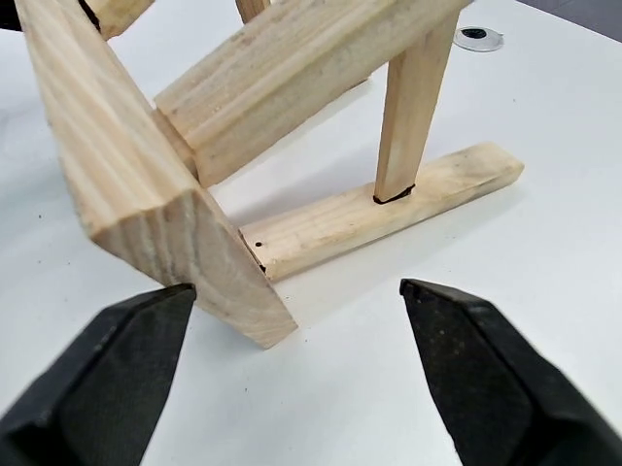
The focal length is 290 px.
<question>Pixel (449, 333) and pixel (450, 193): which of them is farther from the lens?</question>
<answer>pixel (450, 193)</answer>
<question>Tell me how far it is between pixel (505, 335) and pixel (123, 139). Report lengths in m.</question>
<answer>0.103</answer>
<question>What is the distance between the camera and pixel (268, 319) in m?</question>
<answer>0.147</answer>
